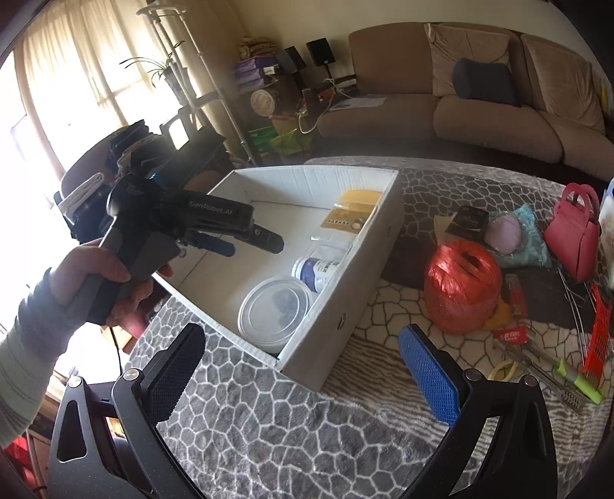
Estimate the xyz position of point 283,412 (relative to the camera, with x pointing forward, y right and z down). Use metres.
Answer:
(0.237, -0.022, 0.188)

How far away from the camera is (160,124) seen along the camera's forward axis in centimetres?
116.6

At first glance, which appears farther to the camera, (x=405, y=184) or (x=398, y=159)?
(x=398, y=159)

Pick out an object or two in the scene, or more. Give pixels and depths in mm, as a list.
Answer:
- patterned worktop (307, 441): 204 mm

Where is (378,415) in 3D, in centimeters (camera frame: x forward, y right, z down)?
(20.1, 8.3, 17.3)

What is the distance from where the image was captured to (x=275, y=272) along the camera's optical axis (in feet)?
1.331

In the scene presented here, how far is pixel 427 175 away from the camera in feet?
1.508

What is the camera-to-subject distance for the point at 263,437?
8.59 inches

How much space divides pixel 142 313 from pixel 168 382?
0.974m

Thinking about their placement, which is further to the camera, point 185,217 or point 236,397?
point 236,397

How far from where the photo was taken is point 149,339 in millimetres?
393

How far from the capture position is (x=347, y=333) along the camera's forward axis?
0.271m

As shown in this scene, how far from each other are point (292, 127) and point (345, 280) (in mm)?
1361

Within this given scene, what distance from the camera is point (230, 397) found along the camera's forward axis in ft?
0.882

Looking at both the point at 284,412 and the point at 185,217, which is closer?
the point at 185,217

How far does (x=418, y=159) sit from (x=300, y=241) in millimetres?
383

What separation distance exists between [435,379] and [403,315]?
0.222 m

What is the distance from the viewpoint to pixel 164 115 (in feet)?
3.784
